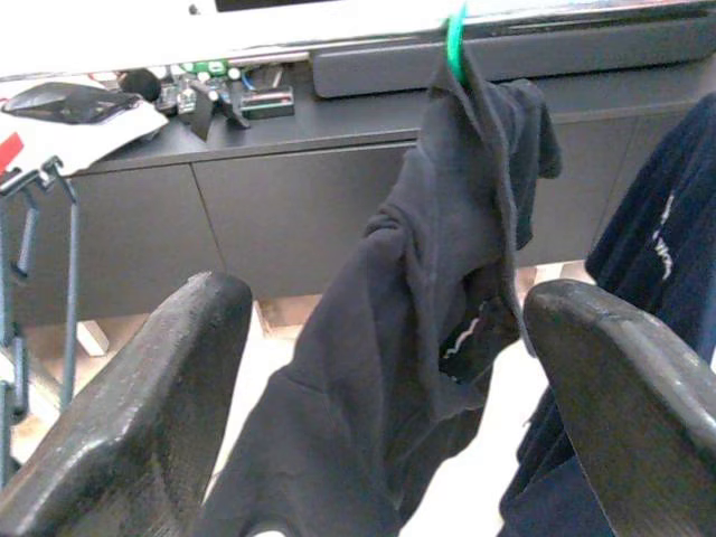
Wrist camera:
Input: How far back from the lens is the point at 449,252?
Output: I'd say 24.6 cm.
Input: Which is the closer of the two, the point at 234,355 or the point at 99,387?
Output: Closer: the point at 99,387
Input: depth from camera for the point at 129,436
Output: Around 5.5 cm.
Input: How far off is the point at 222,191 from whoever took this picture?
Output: The camera is 74.7 cm from the point at 222,191.
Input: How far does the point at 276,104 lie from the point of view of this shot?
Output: The depth is 76.3 cm.
